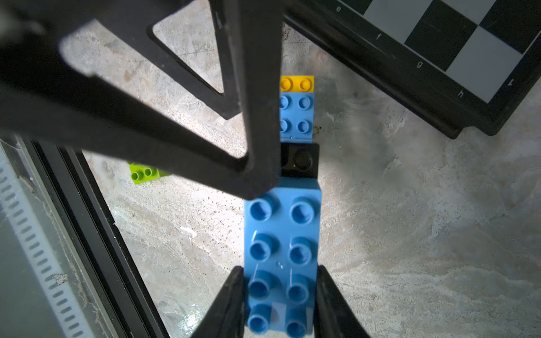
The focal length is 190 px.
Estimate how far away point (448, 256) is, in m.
0.21
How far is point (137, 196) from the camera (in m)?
0.23
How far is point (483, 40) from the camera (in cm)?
14.9
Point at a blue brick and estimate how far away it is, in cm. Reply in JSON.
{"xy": [280, 215], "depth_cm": 8.1}
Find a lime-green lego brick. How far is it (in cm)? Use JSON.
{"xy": [143, 174], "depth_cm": 21.1}
